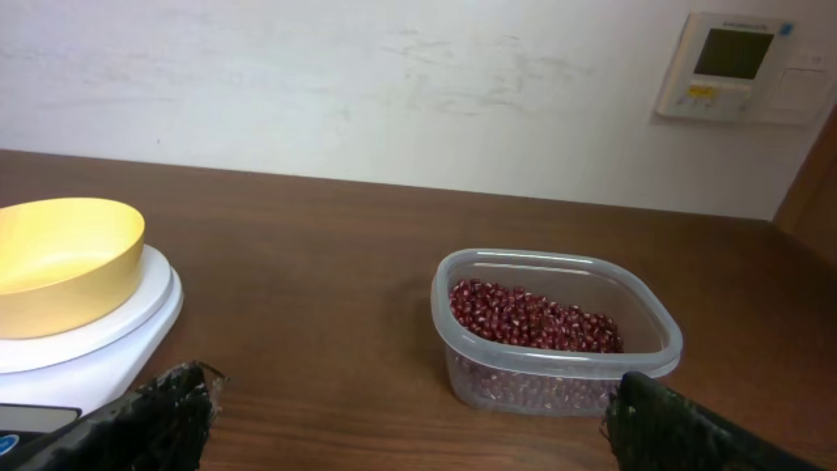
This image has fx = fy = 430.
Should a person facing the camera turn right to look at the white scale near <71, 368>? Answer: yes
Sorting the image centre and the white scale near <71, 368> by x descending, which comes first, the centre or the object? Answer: the centre
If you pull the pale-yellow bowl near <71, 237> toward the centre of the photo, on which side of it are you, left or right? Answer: right
